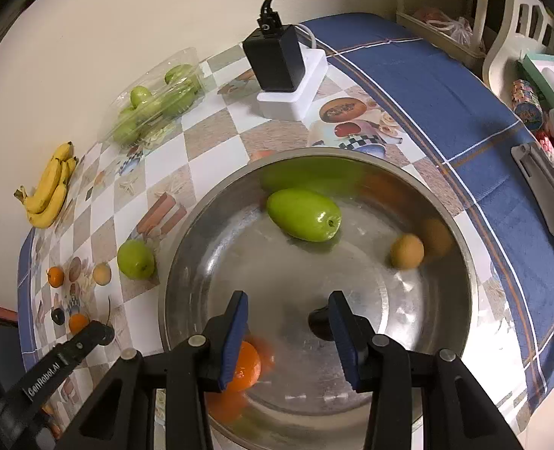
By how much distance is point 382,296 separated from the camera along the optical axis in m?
0.154

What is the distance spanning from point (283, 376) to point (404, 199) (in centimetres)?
16.3

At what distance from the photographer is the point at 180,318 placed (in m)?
0.167

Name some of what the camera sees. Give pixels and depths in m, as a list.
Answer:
- shiny steel bowl [465, 265]: 0.114 m

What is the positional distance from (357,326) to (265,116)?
234 mm

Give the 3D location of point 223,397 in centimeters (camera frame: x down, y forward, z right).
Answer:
(13.4, 14.2, -4.4)

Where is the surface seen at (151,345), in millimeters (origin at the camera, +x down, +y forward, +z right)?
(120, 189, -130)

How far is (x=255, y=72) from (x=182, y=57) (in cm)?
22.4

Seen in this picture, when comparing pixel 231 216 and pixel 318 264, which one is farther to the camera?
pixel 231 216

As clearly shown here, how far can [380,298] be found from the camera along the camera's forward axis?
0.505ft

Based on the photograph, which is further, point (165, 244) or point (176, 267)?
point (165, 244)

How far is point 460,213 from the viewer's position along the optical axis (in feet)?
0.505

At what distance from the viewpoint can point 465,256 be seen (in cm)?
11.6

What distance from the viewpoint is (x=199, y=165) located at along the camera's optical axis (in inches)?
9.65

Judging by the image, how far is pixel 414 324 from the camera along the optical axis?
5.44 inches

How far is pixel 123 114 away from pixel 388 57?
41.3 cm

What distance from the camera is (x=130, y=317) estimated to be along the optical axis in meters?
0.206

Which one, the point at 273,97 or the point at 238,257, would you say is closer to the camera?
the point at 238,257
